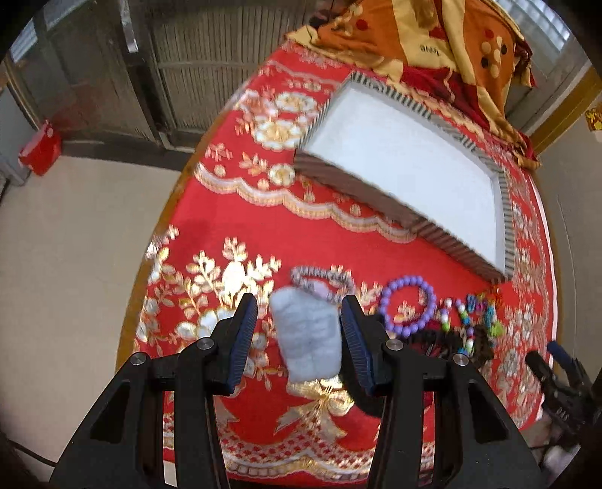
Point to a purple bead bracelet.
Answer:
(406, 307)

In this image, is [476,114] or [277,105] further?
[476,114]

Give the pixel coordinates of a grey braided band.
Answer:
(324,277)

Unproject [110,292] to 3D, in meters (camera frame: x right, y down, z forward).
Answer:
(-0.957, 0.237, 0.880)

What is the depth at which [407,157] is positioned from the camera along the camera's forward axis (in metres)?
0.283

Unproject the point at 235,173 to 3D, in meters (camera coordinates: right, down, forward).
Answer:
(-0.067, -0.078, 0.234)

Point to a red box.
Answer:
(40,149)

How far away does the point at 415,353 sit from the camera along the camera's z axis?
0.070 metres

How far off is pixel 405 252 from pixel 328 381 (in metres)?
0.156

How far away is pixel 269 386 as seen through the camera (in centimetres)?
17.6

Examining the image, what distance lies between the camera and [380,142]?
28.3 centimetres

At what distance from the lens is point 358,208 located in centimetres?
24.5

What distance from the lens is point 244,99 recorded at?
0.261m

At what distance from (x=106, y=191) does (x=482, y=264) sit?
1.662 meters

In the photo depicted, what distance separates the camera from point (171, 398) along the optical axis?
15.8 centimetres

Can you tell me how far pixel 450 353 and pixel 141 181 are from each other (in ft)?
4.825

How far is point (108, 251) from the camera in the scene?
94.3 cm

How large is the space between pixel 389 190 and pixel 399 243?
0.219 ft

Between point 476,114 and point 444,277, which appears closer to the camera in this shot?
point 444,277

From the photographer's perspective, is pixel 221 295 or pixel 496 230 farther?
pixel 496 230
